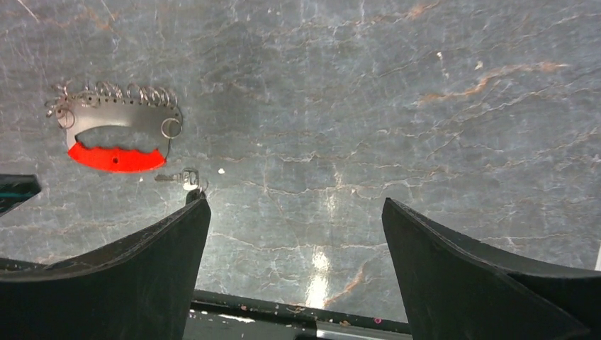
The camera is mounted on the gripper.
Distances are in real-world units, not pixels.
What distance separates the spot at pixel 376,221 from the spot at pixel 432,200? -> 2.8 inches
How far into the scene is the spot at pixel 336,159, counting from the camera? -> 14.2 inches
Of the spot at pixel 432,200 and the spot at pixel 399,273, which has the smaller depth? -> the spot at pixel 399,273
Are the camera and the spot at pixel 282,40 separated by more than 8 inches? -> yes
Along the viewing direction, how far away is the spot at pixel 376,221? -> 14.4 inches
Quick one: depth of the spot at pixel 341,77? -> 14.0 inches
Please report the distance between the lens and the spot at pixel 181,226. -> 4.5 inches
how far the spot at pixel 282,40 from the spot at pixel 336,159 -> 6.0 inches
